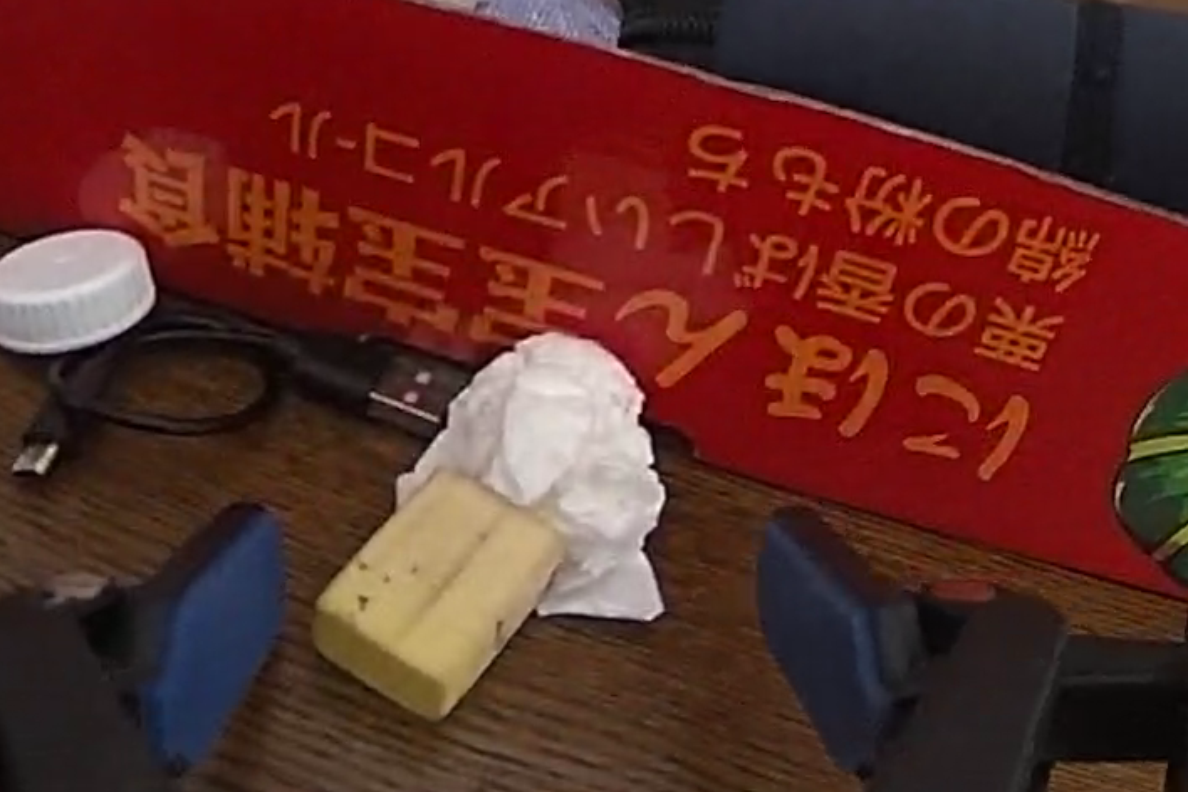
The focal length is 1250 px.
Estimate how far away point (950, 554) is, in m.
0.195
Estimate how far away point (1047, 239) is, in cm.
16.2
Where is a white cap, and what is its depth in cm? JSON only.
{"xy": [62, 292], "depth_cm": 19.6}
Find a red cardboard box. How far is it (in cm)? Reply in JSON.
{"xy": [873, 314], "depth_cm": 17.8}
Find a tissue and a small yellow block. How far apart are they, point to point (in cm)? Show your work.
Tissue: at (546, 428), depth ~ 17.4 cm
Small yellow block: at (416, 618), depth ~ 15.6 cm
Difference in the image plane ~ 2.8 cm
Depth difference = 17.4 - 15.6 = 1.8 cm
Straight-line distance = sqrt(difference in the image plane**2 + depth difference**2) = sqrt(2.8**2 + 1.8**2) = 3.3 cm
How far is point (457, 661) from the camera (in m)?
0.152
